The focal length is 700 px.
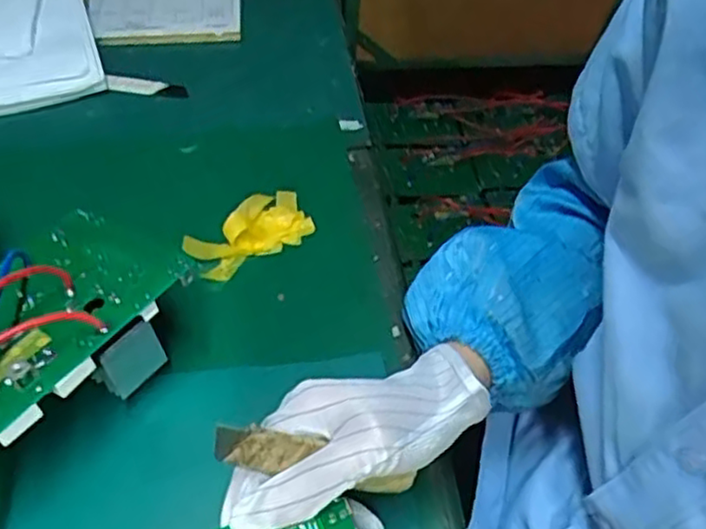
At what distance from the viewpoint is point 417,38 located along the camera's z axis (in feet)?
3.60

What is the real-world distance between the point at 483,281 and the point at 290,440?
146 millimetres

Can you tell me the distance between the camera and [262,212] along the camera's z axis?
0.52 metres

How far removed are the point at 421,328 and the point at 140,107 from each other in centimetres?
35.2

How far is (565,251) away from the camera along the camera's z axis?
1.343ft

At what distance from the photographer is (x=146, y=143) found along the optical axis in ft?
1.94

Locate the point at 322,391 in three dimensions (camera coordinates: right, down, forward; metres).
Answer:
(-0.015, 0.061, 0.336)

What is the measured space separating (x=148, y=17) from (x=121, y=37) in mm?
48

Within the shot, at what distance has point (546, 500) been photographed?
0.43m

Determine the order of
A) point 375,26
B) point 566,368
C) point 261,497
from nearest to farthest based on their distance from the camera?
point 261,497
point 566,368
point 375,26

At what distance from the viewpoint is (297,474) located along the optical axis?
1.020 feet

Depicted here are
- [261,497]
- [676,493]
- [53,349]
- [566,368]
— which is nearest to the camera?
[676,493]

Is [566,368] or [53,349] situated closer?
[53,349]

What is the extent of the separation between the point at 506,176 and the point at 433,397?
2.485ft

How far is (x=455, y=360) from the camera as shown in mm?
360

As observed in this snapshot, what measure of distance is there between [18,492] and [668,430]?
1.034ft

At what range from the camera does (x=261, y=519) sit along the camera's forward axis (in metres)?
0.30

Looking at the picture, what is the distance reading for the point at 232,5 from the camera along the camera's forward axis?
75.7 centimetres

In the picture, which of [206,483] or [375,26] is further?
[375,26]

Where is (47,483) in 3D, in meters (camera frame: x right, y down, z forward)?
(-0.162, 0.116, 0.370)

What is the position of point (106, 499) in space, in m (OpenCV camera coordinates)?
(-0.133, 0.127, 0.375)

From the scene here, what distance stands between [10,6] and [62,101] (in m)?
0.10

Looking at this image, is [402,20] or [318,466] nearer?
[318,466]
